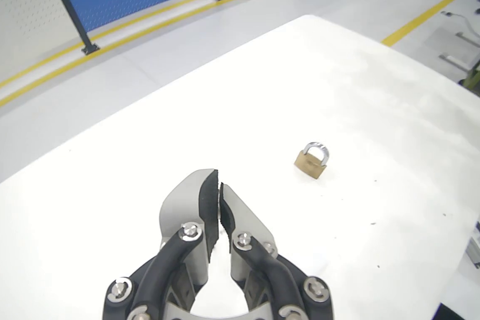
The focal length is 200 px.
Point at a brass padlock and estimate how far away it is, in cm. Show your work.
Location: (311, 160)
Edge pixels: (301, 150), (326, 167)
Size in the image = sqrt((326 - 301)**2 + (167 - 150)**2) = 30 px
Actual size ~ 4.5 cm
Distance from the camera = focal length * actual size / size in the image = 200 * 4.5 / 30 = 30.0 cm
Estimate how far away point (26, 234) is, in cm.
29.2
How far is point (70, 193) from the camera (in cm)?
32.4
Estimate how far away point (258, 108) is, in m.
0.398
